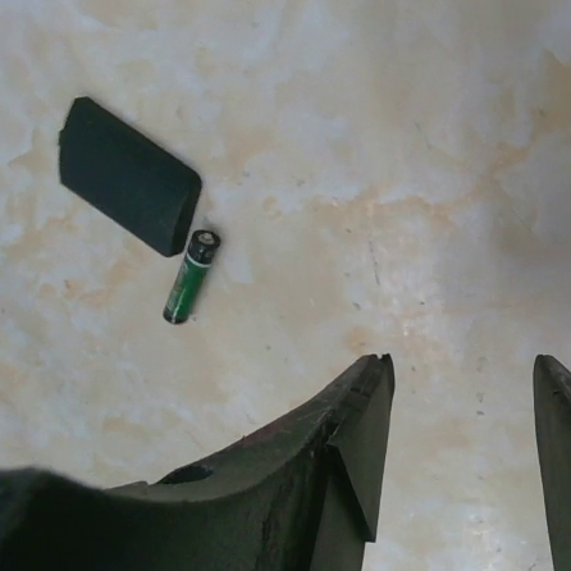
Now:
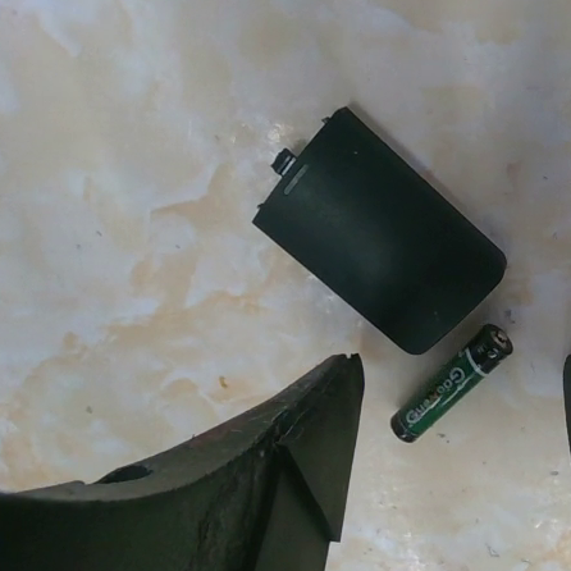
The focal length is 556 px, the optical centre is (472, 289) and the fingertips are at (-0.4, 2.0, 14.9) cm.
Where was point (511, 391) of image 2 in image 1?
[223, 279]
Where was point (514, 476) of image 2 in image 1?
[246, 352]
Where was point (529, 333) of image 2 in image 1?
[220, 232]
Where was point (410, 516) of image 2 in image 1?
[195, 389]
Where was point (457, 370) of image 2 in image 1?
[184, 265]
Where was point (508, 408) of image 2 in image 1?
[225, 293]
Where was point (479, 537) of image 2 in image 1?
[238, 406]
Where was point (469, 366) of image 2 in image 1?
[189, 261]
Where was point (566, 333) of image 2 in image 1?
[241, 231]
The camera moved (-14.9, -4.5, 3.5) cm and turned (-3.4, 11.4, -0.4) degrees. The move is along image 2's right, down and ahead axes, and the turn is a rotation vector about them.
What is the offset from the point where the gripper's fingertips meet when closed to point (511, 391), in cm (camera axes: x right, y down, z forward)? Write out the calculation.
Same point in image 1: (223, 279)
Lens distortion: small
Without the rotation = (223, 279) rotated by (3.4, -11.4, 0.4) degrees = (74, 240)
Parallax in x = 74 - 511 = -437 px
Pixels from centre = 74 - 472 = -398 px
Depth = (focal length * move right - pixels from centre * move ahead) / parallax = (556 * (-14.9) - (-398) * 3.5) / (-437) = (-8284.4 - (-1393)) / (-437) = -6891.4 / (-437) = 15.8 cm
Right of the camera = (x - centre x) * depth / focal length = (511 - 472) * 15.8 / 556 = 1.1 cm
Down from the camera = (y - centre y) * depth / focal length = (391 - 289) * 15.8 / 556 = 2.9 cm
Offset = (right, down, depth) - fingertips = (1.1, 2.9, 15.8) - (-0.4, 2.0, 14.9) = (1.5, 0.9, 0.9) cm
Would closing now pinch that exact spot? maybe
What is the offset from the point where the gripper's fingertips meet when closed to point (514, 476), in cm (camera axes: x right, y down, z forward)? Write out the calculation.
Same point in image 1: (246, 352)
Lens distortion: small
Without the rotation = (246, 352) rotated by (3.4, -11.4, 0.4) degrees = (105, 322)
Parallax in x = 105 - 514 = -409 px
Pixels from centre = 105 - 472 = -367 px
Depth = (focal length * move right - pixels from centre * move ahead) / parallax = (556 * (-14.9) - (-367) * 3.5) / (-409) = (-8284.4 - (-1284.5)) / (-409) = -6999.9 / (-409) = 17.1 cm
Right of the camera = (x - centre x) * depth / focal length = (514 - 472) * 17.1 / 556 = 1.3 cm
Down from the camera = (y - centre y) * depth / focal length = (476 - 289) * 17.1 / 556 = 5.8 cm
Offset = (right, down, depth) - fingertips = (1.3, 5.8, 17.1) - (-0.4, 2.0, 14.9) = (1.7, 3.8, 2.2) cm
Would closing now pinch that exact spot? no
